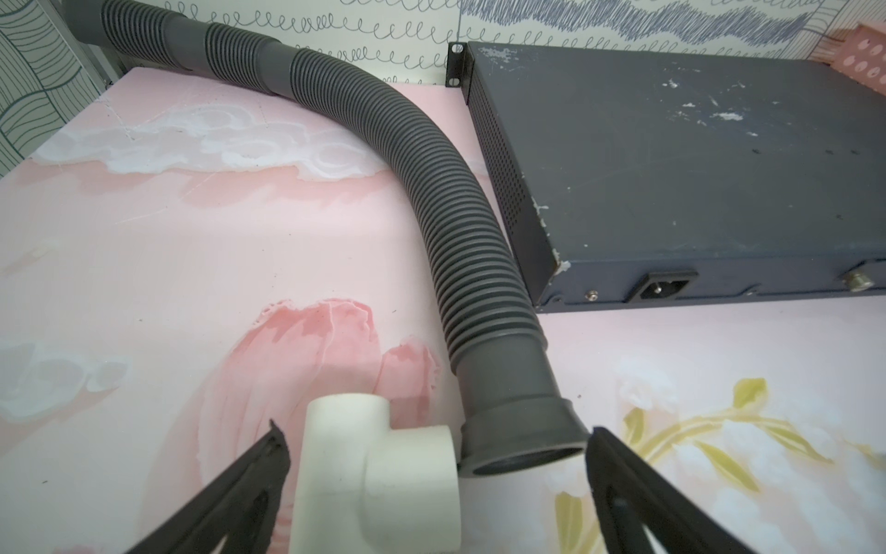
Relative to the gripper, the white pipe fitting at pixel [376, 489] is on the left.
